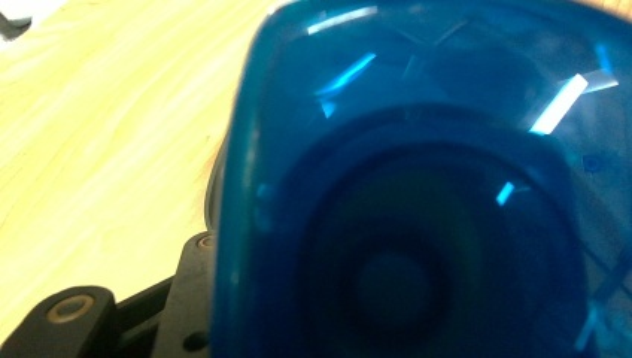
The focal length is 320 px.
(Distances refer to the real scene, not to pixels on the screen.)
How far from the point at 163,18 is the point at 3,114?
14.9cm

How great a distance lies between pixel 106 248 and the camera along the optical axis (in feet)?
0.756

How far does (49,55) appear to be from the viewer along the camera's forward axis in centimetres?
27.3

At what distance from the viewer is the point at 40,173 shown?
0.805ft

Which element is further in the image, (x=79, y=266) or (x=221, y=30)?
(x=221, y=30)

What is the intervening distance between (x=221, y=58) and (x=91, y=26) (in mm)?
122

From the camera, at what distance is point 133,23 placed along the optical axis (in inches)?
11.12

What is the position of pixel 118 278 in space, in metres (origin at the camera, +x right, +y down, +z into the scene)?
(-0.139, 0.069, 0.225)

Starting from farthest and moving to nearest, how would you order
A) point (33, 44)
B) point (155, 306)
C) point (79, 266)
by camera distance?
1. point (33, 44)
2. point (79, 266)
3. point (155, 306)

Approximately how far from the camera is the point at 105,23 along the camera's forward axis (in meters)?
0.282

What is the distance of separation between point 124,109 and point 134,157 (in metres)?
0.043

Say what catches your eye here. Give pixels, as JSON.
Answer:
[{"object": "blue bottle", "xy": [416, 194]}]

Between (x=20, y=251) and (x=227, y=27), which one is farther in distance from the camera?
(x=227, y=27)

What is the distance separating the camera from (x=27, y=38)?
0.911 feet

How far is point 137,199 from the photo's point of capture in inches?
9.45

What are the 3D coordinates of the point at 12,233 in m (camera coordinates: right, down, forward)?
(-0.220, 0.039, 0.233)

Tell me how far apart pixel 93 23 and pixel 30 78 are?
2.73 inches

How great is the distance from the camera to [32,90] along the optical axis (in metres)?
0.264
